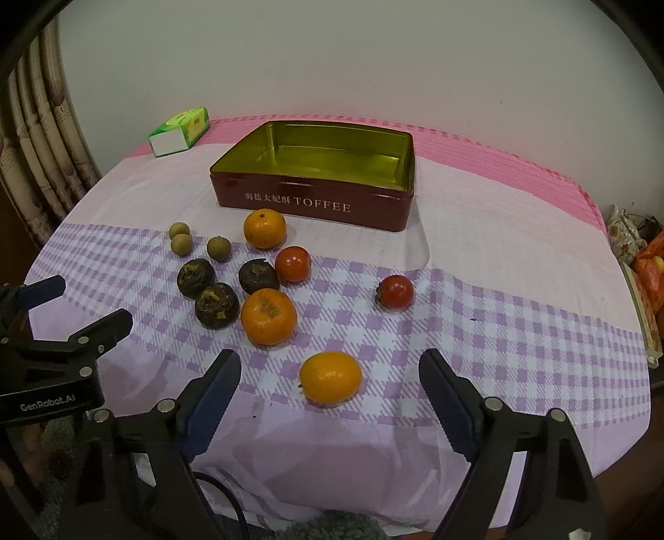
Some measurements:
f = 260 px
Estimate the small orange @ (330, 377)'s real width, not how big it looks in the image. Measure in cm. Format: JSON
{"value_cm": 4.0}
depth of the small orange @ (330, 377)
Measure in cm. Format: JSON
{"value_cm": 15.0}
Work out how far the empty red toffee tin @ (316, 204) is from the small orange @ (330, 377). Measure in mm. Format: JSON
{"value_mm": 178}
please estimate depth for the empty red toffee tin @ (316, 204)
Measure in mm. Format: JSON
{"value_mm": 259}
